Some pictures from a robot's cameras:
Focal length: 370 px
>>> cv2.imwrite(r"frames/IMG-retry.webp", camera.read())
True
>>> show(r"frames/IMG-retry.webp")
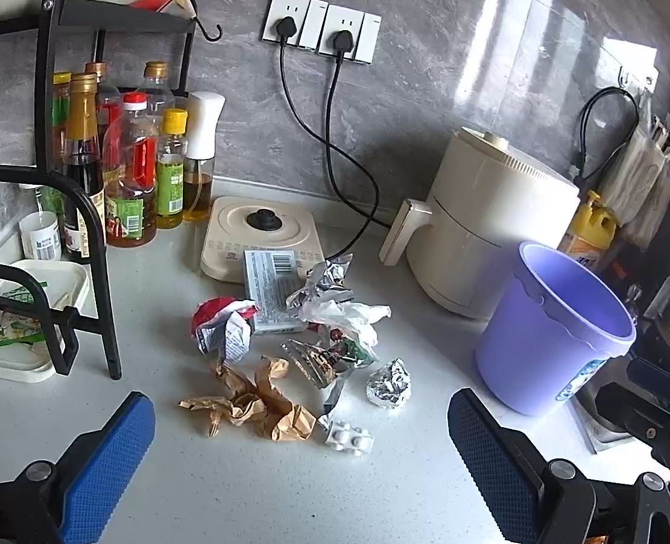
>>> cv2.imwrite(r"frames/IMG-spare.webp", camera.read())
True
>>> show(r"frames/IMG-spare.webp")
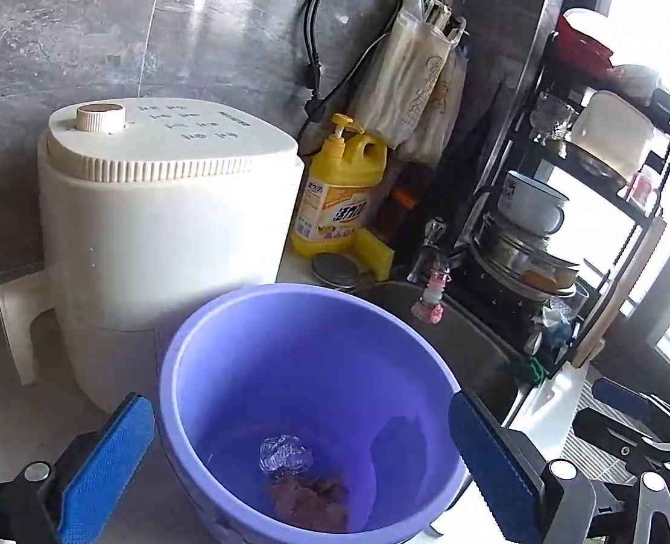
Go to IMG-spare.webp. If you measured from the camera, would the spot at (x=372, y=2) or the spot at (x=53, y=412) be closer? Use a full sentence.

Weighing the spot at (x=372, y=2) against the spot at (x=53, y=412) for camera distance, the nearer is the spot at (x=53, y=412).

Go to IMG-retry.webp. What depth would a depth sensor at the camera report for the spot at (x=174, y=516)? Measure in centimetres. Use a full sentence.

Measured from the camera, the spot at (x=174, y=516) is 22.1 centimetres away.

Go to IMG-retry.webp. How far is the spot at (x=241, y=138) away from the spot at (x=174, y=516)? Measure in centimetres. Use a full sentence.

The distance of the spot at (x=241, y=138) from the spot at (x=174, y=516) is about 56.1 centimetres.

